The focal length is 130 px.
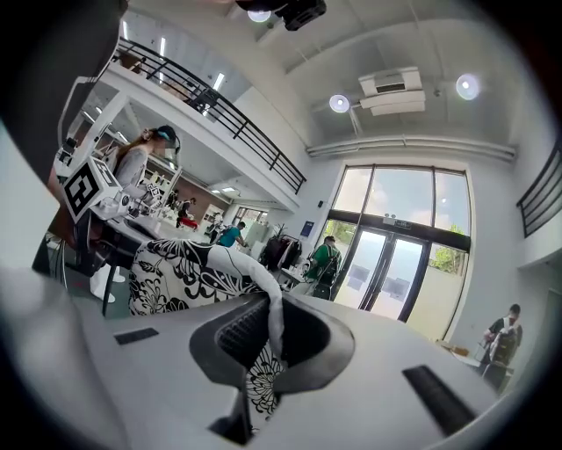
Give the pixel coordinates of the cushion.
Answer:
(181, 272)

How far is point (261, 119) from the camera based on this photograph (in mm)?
3125

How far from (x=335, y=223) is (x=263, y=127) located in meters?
3.36

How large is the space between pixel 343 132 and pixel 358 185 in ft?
6.99

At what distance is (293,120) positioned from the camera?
3639 millimetres

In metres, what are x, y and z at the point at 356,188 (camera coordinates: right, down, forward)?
(2.260, -1.104, 3.388)

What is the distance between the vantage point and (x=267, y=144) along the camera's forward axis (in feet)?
11.18

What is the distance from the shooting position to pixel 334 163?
12.666 feet

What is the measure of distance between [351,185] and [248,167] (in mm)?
2948

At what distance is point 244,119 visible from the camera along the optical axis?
9.157ft

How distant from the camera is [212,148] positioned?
7.999ft

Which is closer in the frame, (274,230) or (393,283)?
(393,283)

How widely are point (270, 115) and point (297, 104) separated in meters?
1.07

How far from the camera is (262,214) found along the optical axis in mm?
5683

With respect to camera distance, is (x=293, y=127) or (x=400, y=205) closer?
(x=400, y=205)

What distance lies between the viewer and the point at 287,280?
114.28 inches

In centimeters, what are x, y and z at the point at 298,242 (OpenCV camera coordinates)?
(53.5, 39.0, 343.6)
